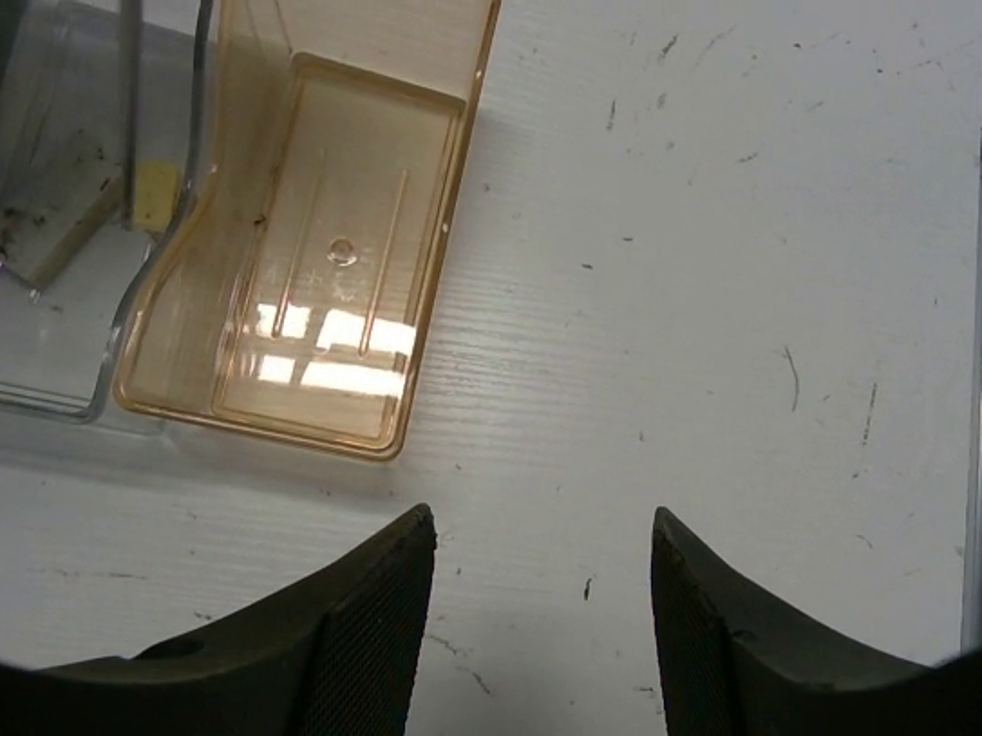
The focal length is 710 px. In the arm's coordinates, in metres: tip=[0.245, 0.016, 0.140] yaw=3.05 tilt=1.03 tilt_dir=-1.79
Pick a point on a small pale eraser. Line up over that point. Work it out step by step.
Small pale eraser: at (158, 179)
Going straight down, the gripper lands at: (484, 527)
Gap right in the picture ≈ -0.113 m
Gap up in the picture ≈ 0.112 m
Picture right, in the arm's axes = (cos(yaw), sin(yaw)) = (cos(3.05), sin(3.05)) = (-0.996, 0.091)
Picture up, in the arm's axes = (-sin(yaw), cos(yaw)) = (-0.091, -0.996)
Move = gap right · picture right + gap up · picture up = -0.113 · (-0.996, 0.091) + 0.112 · (-0.091, -0.996) = (0.102, -0.122) m
New position = tip + move = (0.245, 0.016) + (0.102, -0.122) = (0.347, -0.106) m
Length of the move = √(0.102² + (-0.122)²) = 0.159 m
Lined up before moving (within 0.02 m)? 0.159 ≥ 0.02, so no
